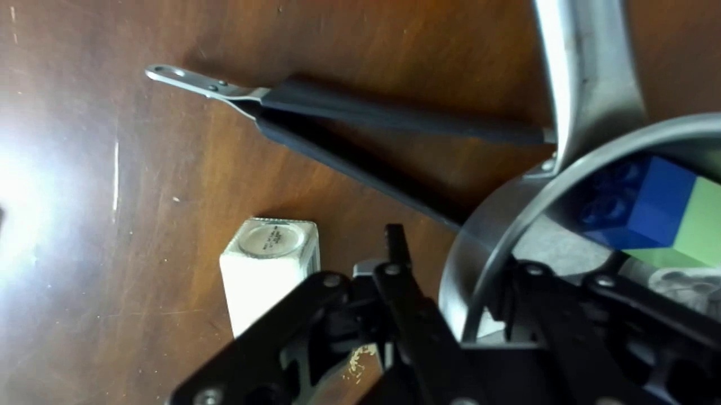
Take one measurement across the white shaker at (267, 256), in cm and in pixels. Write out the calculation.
True size ≈ 5.6 cm
Opposite edges: (225, 292), (311, 221)
Size in the image = √((311 - 225)² + (292 - 221)²) = 112 px
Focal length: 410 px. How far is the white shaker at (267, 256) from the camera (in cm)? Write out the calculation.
Depth = focal length × true size / size in the image = 410 × 5.6 / 112 = 20.5 cm
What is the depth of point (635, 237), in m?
0.171
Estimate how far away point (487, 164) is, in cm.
20.1
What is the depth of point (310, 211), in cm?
22.6
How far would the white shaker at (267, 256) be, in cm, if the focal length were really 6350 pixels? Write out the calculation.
Depth = focal length × true size / size in the image = 6350 × 5.6 / 112 = 317.5 cm
